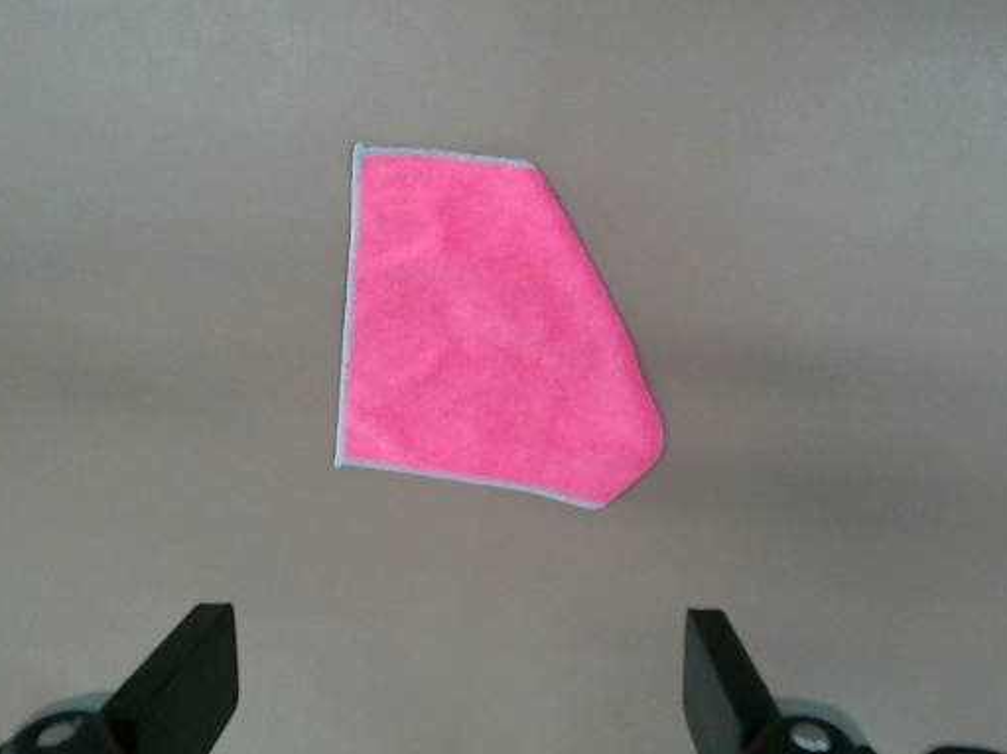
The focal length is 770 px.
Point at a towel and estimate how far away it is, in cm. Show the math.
Position in the image: (489, 373)
Edge pixels: (496, 486), (515, 159)
Size in the image = √((515 − 496)² + (486 − 159)²) = 328 px
Physical size ≈ 23.5 cm
Depth = focal length × physical size ÷ size in the image = 770 × 23.5 ÷ 328 = 55.2 cm
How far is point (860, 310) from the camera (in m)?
0.53
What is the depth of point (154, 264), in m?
0.53
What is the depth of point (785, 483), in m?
0.56
